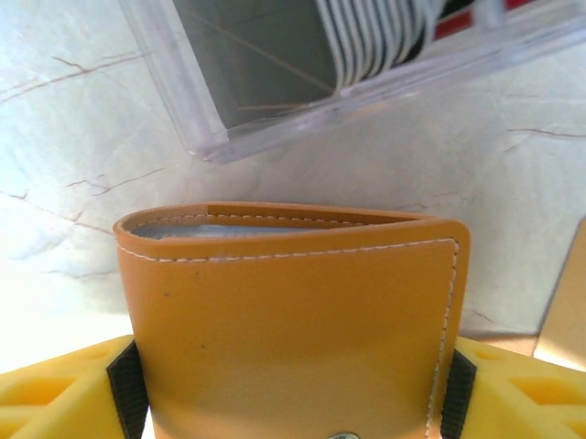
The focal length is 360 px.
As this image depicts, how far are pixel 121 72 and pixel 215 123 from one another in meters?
0.025

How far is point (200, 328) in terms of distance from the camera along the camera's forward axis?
0.067 m

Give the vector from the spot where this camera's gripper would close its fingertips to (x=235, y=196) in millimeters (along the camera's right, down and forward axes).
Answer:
(-14, -42, 1)

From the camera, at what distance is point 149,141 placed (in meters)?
0.091

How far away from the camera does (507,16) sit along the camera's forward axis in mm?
77

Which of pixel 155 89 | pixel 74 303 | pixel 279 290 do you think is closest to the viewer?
pixel 279 290

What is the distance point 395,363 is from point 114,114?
0.285ft

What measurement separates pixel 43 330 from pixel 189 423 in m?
0.067

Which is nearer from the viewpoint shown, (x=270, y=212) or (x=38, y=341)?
(x=270, y=212)

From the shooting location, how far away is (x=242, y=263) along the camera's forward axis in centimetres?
6.3

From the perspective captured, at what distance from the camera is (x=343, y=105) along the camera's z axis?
0.085m

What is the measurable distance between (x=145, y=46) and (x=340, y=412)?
9.2 cm

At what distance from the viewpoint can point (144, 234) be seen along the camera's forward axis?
3.55 inches

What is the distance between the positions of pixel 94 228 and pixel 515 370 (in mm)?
107

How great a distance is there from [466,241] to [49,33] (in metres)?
0.103

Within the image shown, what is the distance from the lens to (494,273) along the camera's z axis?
9.8cm

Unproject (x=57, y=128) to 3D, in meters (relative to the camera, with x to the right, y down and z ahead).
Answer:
(-0.059, -0.024, 0.091)

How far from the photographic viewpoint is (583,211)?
0.298 feet

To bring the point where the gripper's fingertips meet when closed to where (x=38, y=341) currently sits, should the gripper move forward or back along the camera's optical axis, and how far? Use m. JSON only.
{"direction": "forward", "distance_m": 0.021}

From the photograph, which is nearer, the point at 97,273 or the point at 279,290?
the point at 279,290

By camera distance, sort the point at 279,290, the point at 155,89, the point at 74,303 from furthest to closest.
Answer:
the point at 74,303, the point at 155,89, the point at 279,290

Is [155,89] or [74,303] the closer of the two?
[155,89]

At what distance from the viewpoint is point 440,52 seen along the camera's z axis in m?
0.080

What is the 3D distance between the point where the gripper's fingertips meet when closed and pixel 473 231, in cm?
5.8

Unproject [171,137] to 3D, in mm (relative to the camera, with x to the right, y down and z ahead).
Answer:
(-29, -21, 90)

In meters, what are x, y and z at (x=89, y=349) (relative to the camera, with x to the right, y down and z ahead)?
(-0.044, 0.029, 0.079)

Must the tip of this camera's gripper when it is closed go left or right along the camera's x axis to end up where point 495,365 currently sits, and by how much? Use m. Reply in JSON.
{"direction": "right", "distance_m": 0.041}
